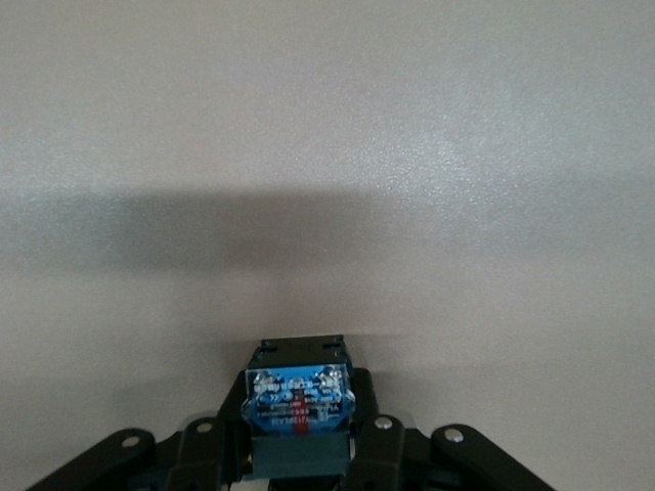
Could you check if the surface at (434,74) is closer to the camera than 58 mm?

no

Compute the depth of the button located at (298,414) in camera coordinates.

Somewhere near 124 mm.

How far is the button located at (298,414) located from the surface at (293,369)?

Just about 14 mm.

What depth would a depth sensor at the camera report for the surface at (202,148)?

That's 141 mm.

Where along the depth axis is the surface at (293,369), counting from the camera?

It's 124 mm away.

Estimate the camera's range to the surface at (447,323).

Around 149 mm.

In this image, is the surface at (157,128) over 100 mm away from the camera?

yes

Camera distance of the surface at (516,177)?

142 mm from the camera.

